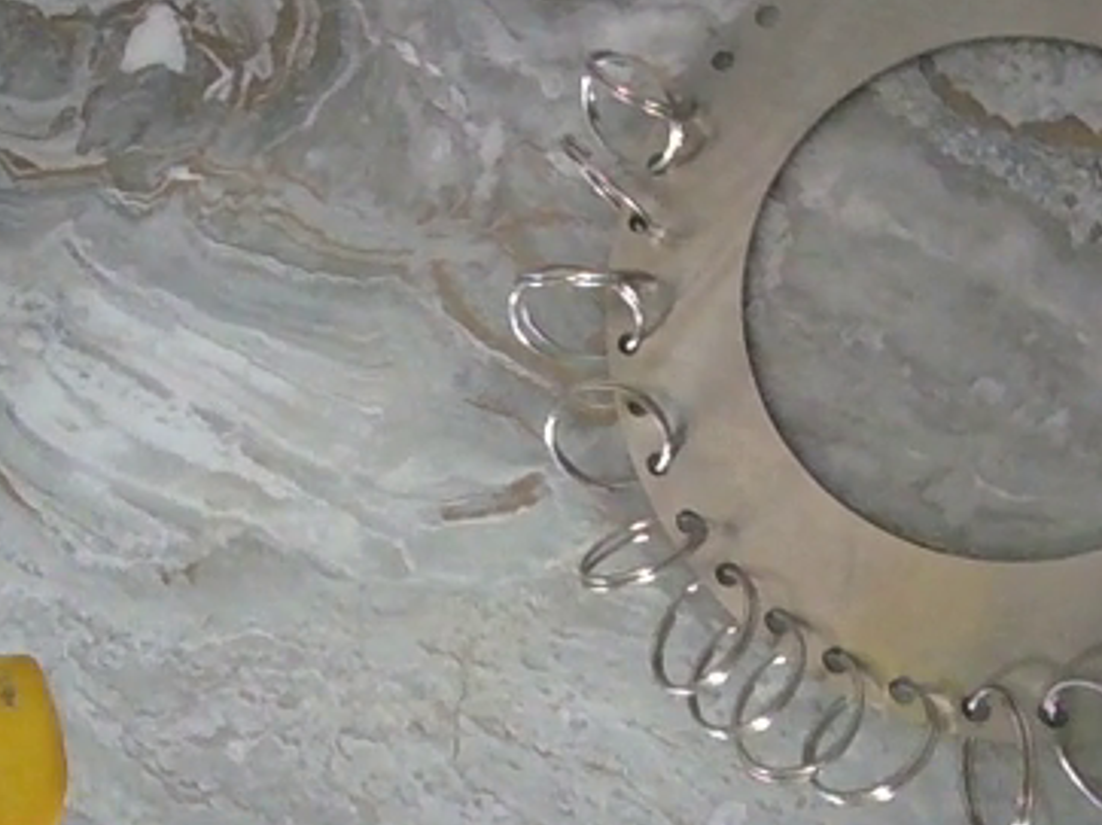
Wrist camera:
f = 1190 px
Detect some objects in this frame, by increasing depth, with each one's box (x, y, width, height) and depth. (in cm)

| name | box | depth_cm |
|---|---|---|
| silver key ring | [734, 648, 134, 134] | 19.3 |
| silver key ring | [648, 560, 113, 137] | 20.4 |
| silver key ring | [578, 511, 131, 83] | 20.8 |
| silver key ring | [508, 265, 150, 94] | 22.0 |
| silver key ring | [542, 381, 140, 112] | 22.3 |
| silver key ring | [578, 49, 116, 128] | 23.3 |

